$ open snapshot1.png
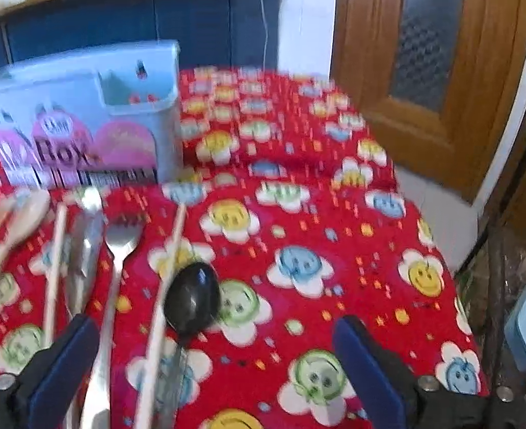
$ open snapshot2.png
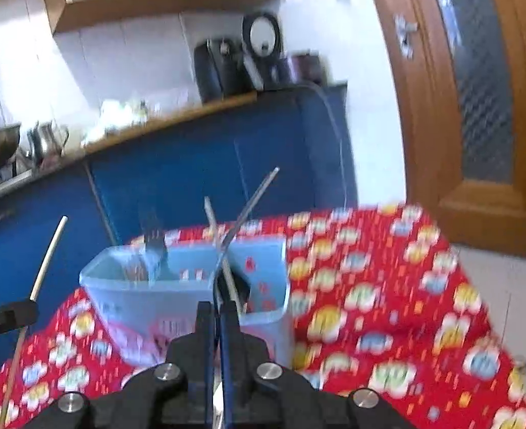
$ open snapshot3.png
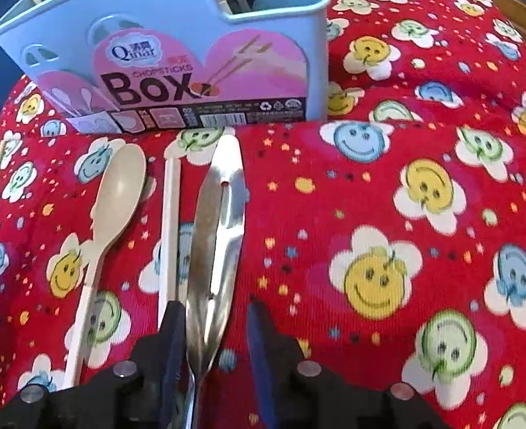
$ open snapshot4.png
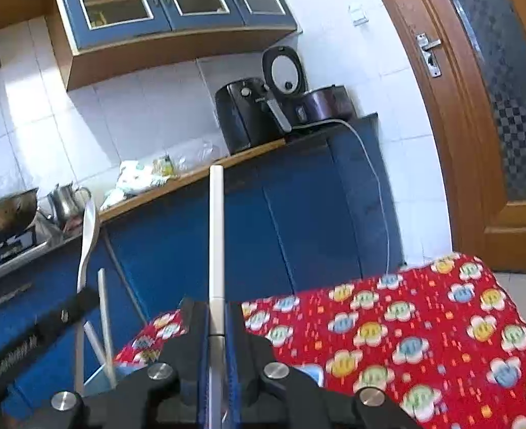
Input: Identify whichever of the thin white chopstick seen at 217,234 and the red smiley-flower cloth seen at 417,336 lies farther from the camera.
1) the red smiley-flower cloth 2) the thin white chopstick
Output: 1
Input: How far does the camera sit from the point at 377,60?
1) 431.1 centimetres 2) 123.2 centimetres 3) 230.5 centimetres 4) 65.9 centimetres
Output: 2
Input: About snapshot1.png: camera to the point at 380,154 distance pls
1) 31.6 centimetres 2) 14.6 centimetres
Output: 1
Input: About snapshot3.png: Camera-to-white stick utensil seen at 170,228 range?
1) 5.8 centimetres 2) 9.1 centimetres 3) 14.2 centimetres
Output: 3
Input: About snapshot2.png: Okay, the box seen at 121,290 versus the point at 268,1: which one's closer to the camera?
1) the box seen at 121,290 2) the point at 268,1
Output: 1
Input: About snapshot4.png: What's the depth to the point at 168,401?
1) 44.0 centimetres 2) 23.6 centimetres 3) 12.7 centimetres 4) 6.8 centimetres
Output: 4
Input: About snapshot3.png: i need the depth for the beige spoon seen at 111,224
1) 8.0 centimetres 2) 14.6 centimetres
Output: 2
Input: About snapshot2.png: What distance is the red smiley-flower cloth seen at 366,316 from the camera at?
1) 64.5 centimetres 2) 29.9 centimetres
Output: 2
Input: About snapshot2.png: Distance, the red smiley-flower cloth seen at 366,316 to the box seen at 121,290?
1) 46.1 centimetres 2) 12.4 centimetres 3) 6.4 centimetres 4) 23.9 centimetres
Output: 4
